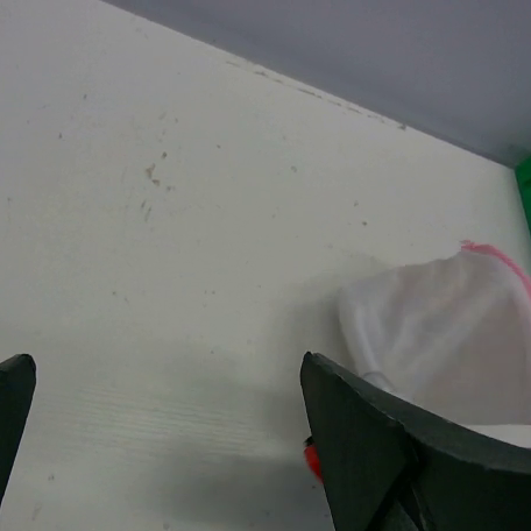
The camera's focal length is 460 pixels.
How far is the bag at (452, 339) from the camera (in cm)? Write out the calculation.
True size ≈ 14.4 cm
Endpoints: (425, 263), (482, 423)
Size in pixels = √((482 − 425)² + (423 − 263)²) = 170 px
Depth = focal length × true size / size in pixels = 460 × 14.4 / 170 = 39.0 cm
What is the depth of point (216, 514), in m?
0.352
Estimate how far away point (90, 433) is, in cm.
34.3
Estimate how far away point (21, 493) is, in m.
0.312
